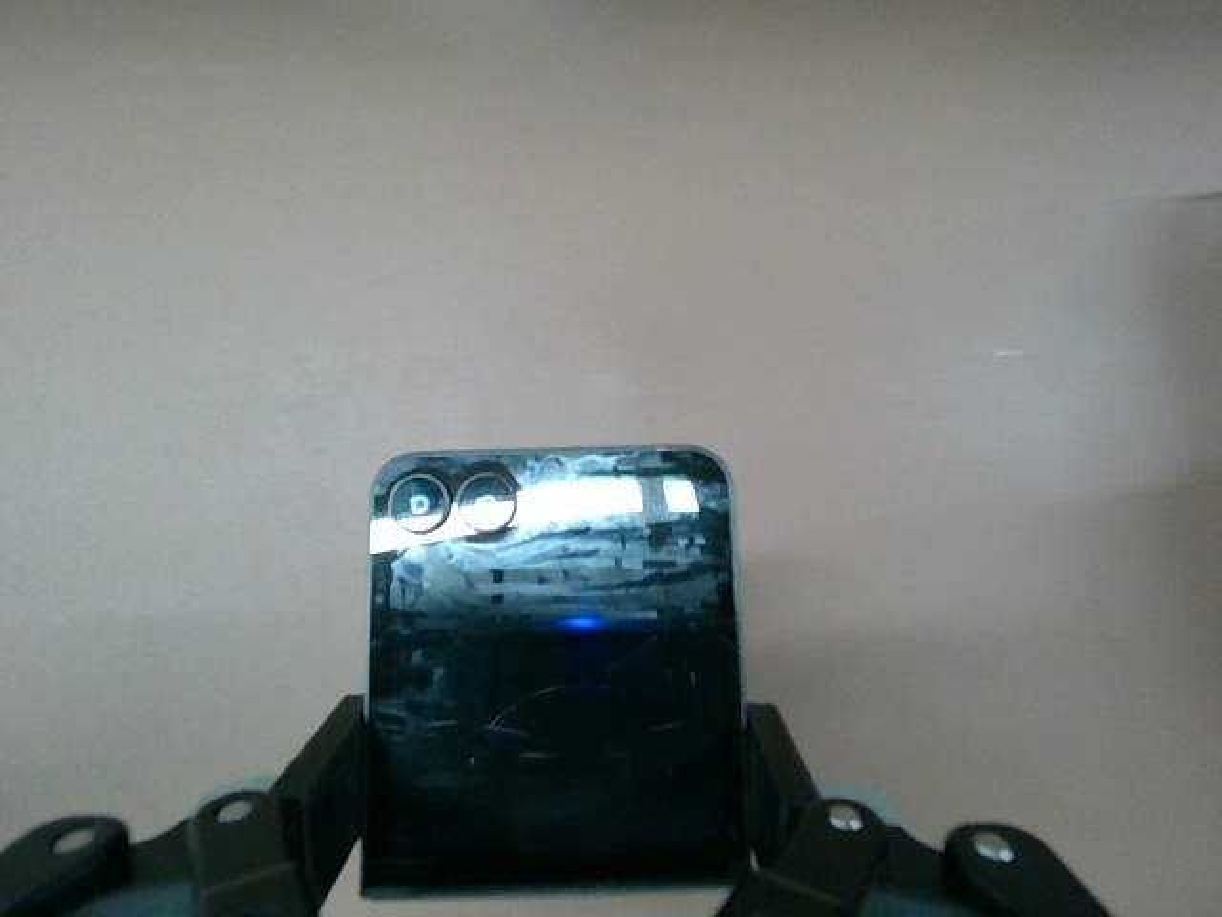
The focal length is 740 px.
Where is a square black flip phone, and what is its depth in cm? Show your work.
Position in the image: (554, 698)
Edges: (369, 675), (740, 666)
Size in the image = sqrt((740 - 369)^2 + (675 - 666)^2) = 371 px
Physical size: about 7.5 cm
Depth = focal length * physical size / size in the image = 740 * 7.5 / 371 = 15.0 cm
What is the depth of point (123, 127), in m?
0.349
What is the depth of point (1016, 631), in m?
0.354
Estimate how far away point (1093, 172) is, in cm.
38.5
